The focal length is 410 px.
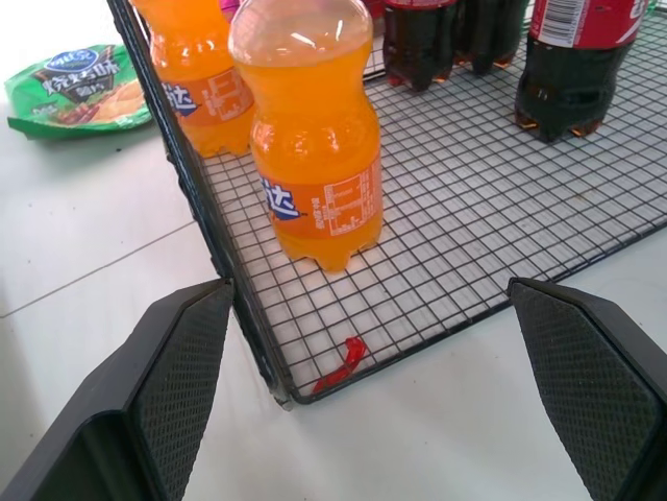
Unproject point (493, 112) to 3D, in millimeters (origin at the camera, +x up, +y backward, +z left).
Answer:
(111, -323, -127)

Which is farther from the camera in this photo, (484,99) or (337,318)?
(484,99)

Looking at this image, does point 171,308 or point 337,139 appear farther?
point 337,139

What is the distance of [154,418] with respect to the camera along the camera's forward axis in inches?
2.47

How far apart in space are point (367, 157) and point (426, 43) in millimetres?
182

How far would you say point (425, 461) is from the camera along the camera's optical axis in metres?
0.159

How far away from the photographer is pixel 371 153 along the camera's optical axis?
7.45 inches

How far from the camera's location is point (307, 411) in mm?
179

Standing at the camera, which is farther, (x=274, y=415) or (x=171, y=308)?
(x=274, y=415)

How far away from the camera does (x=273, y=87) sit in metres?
0.161

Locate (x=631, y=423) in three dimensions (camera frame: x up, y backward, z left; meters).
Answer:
(-0.026, -0.062, -0.045)

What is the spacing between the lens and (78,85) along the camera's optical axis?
0.382m

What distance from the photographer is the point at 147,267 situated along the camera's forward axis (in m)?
0.250

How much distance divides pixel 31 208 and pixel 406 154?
277mm

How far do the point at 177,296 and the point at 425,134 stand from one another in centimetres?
27.0

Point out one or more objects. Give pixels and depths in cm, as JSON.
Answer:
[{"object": "orange bottle", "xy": [313, 146], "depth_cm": 17.6}]

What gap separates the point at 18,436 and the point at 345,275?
0.569 feet

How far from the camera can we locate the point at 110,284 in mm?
244
